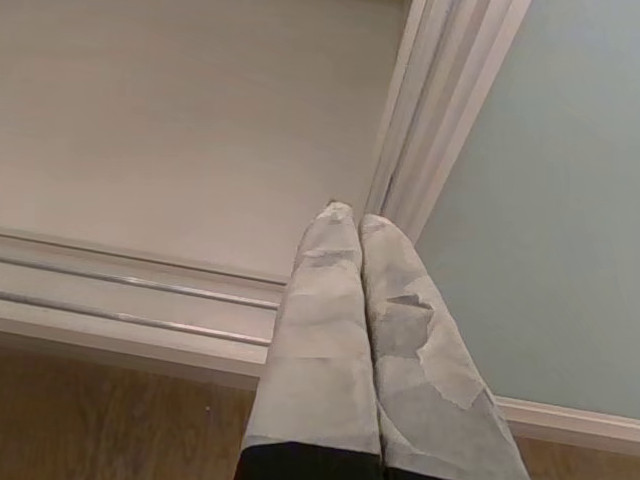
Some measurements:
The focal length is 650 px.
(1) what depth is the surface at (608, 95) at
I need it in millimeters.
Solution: about 278 millimeters
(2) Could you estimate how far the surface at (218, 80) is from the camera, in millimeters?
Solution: about 807 millimeters
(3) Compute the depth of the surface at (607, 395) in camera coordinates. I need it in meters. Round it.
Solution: about 0.62 meters
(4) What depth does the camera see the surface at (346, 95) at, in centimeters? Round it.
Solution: about 82 centimeters
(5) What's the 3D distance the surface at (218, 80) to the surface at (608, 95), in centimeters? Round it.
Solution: about 60 centimeters
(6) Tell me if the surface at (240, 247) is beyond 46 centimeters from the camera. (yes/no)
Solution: yes
